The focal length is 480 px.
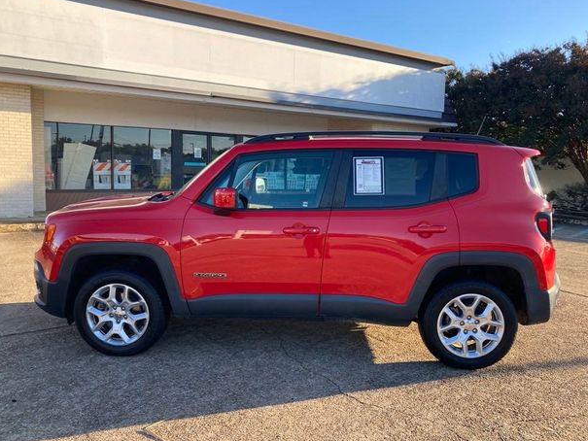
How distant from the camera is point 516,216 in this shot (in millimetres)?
3801

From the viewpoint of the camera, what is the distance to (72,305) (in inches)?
163

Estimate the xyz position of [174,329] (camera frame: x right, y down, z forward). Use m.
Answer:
(-1.18, 1.08, 4.69)

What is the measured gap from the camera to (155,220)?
3948mm

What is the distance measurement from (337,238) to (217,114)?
453 inches

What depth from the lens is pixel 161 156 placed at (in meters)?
13.9

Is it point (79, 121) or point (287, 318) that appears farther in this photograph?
point (79, 121)

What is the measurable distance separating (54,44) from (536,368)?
11471 mm

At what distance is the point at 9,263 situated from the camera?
24.1 ft

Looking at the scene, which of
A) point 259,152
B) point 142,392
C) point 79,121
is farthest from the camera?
point 79,121

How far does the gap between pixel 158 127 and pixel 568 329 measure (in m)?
11.6

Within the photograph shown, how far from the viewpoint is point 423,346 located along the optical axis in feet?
14.5

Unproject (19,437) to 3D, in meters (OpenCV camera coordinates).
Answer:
(-1.65, 1.31, 2.86)

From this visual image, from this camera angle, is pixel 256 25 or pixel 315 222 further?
pixel 256 25

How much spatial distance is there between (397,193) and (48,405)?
3.00 metres

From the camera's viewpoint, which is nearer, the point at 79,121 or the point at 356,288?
the point at 356,288

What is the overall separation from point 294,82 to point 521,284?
453 inches

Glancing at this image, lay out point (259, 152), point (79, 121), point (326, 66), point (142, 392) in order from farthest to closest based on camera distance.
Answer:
1. point (326, 66)
2. point (79, 121)
3. point (259, 152)
4. point (142, 392)

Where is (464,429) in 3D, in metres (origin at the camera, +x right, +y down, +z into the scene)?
(1.08, 1.33, 3.03)

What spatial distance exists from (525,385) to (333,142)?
7.98ft

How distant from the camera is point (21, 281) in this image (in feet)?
21.0

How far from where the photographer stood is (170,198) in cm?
410

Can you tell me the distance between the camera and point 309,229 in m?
3.84
